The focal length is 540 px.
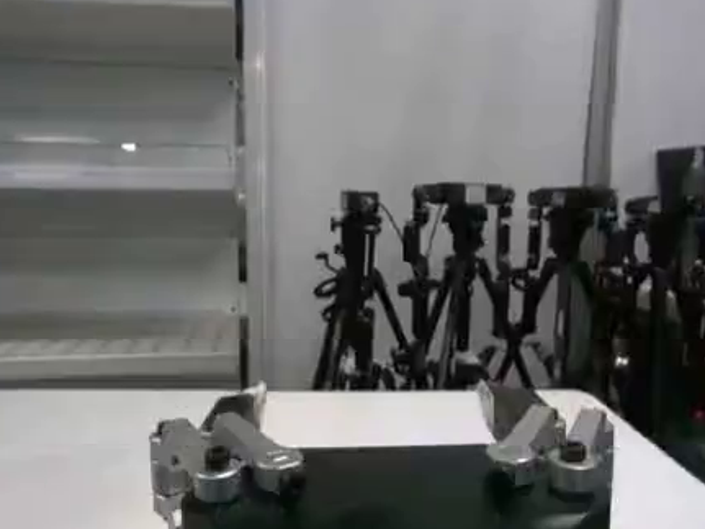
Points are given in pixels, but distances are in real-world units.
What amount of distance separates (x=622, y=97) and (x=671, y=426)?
1064 millimetres

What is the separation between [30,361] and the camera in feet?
3.462

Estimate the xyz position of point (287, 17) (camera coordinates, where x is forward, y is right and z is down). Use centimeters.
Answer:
(159.5, -18.9, -71.2)

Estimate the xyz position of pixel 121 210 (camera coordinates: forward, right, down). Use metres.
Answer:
(1.399, -0.588, -0.136)

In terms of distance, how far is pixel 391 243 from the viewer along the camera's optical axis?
1662 millimetres

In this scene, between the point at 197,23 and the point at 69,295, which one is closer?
the point at 197,23

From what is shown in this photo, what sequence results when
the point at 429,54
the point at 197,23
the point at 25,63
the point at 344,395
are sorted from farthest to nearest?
the point at 429,54, the point at 25,63, the point at 197,23, the point at 344,395

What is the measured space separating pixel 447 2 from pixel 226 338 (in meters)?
1.204

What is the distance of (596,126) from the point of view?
1763 mm

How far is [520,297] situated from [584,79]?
30.72 inches

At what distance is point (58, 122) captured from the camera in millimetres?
1390

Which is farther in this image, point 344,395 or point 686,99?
point 686,99

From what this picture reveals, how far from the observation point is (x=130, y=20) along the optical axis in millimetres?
1184

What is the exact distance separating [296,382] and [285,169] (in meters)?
0.636

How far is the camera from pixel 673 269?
1.337 m

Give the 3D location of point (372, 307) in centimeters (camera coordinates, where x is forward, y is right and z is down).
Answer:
(116.0, 4.3, 9.2)

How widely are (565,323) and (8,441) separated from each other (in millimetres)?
1122

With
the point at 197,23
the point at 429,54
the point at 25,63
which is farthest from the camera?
the point at 429,54

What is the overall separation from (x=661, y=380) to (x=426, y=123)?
975 millimetres

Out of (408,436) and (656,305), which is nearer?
(408,436)

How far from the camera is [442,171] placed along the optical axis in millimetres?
1709

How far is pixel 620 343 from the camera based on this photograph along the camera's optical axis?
122.2 centimetres

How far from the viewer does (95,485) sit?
0.480 meters
